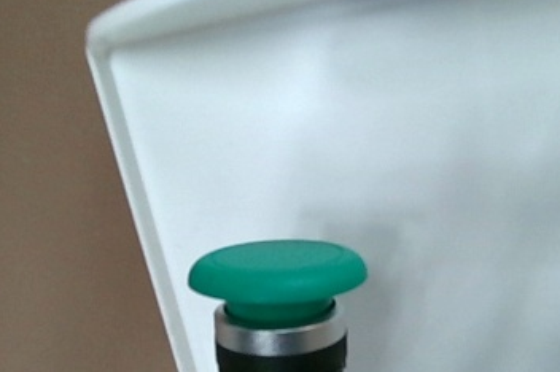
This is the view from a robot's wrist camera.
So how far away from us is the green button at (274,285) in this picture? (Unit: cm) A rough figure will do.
13
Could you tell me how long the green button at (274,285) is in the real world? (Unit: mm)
38
